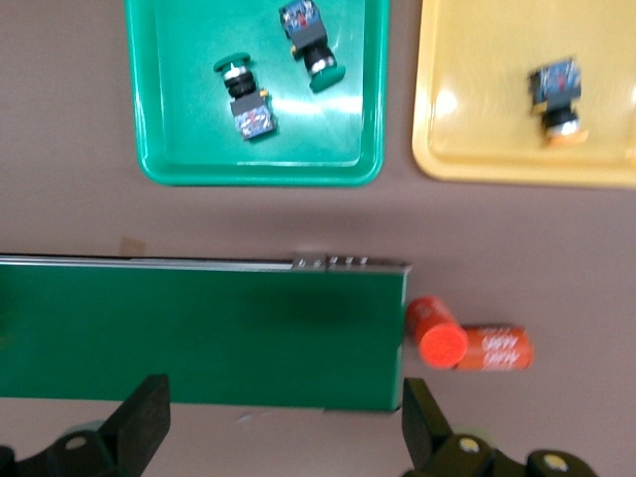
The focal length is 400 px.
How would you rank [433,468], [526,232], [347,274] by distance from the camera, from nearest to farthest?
[433,468]
[347,274]
[526,232]

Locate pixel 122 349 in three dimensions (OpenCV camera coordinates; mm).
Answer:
(-200, 114, 403)

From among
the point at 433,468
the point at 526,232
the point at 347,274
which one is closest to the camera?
the point at 433,468

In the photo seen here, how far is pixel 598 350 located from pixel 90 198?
0.61 m

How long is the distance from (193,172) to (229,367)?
0.673 feet

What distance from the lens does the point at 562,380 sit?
47.4cm

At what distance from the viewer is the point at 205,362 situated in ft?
1.32

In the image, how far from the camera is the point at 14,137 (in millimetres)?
434

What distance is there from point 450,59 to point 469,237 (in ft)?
0.61

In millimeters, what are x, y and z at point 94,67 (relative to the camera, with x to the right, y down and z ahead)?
(-235, -180, 417)

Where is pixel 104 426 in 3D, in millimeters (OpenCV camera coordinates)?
(-63, 55, 115)

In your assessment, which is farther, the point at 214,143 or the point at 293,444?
the point at 293,444

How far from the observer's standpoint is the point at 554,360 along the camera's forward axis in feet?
1.54

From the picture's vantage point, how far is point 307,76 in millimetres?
412

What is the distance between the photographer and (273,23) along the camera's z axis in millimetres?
403

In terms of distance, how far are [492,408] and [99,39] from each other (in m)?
0.61

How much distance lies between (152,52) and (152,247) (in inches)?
8.21

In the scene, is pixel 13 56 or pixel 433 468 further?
pixel 13 56

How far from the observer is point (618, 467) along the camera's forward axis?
0.49 metres

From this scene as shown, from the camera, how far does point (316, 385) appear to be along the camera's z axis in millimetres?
406

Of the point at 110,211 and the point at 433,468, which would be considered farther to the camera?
the point at 110,211

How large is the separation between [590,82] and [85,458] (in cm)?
50.2

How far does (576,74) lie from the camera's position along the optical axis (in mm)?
377
